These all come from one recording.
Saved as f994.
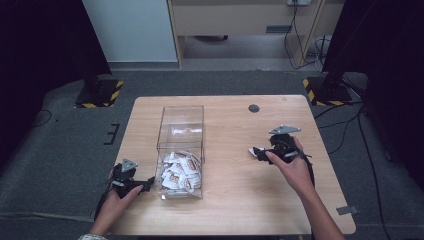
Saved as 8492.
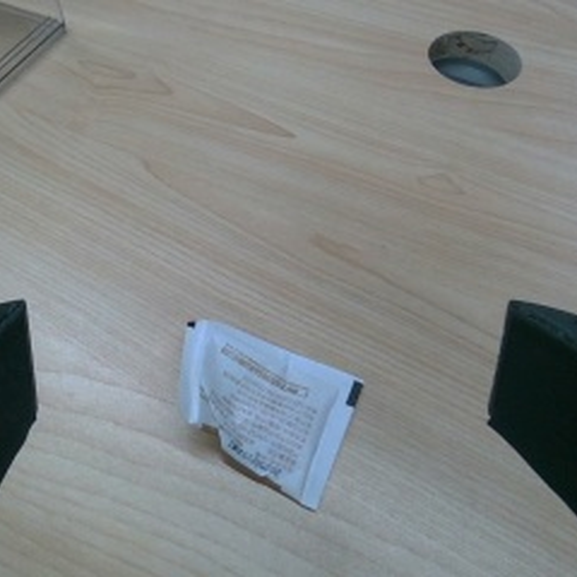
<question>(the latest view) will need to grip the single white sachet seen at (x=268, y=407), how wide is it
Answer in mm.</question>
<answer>60 millimetres</answer>
